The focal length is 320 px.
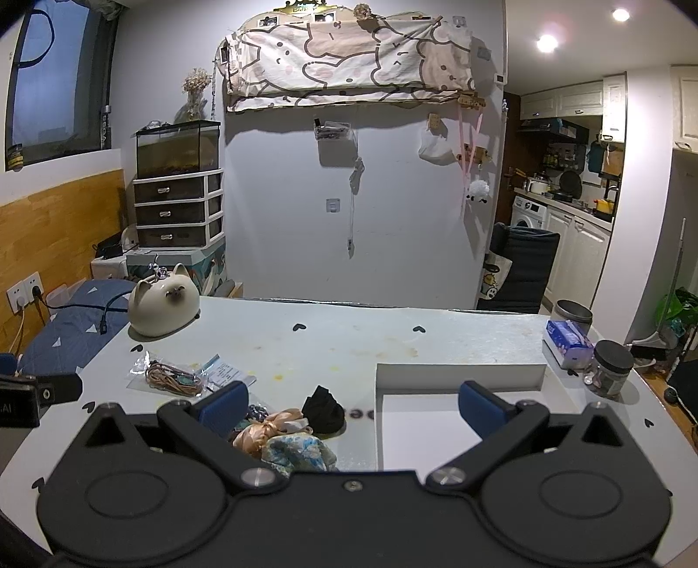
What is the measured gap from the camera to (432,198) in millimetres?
1247

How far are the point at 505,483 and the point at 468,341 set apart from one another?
0.654 m

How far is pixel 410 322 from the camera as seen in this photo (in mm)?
729

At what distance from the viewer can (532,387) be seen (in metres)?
0.521

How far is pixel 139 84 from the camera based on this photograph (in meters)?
0.979

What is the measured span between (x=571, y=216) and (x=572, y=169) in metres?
0.860

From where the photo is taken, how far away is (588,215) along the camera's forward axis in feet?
5.986

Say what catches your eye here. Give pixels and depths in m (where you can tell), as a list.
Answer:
- empty white tray [419, 420]: 0.461 m
- cream cat-shaped pot [164, 306]: 0.591 m
- blue floral scrunchie [299, 452]: 0.335 m
- glass jar [609, 367]
- peach satin scrunchie [266, 431]: 0.386 m
- dark tin [572, 310]: 0.680 m

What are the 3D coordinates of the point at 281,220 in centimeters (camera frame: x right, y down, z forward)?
(-31.5, -34.7, 130.9)

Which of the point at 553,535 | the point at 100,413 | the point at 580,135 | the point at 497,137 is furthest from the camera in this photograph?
the point at 580,135

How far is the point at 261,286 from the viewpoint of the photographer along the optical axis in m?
1.435

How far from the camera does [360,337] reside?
2.178 ft

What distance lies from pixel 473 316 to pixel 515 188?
9.318 feet

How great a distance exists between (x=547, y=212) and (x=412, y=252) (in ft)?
6.132

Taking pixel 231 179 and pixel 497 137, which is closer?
pixel 497 137

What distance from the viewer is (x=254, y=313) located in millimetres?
724

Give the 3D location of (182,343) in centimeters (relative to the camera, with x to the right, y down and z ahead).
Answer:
(-35.8, 8.1, 59.8)

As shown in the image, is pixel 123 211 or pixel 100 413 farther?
pixel 123 211
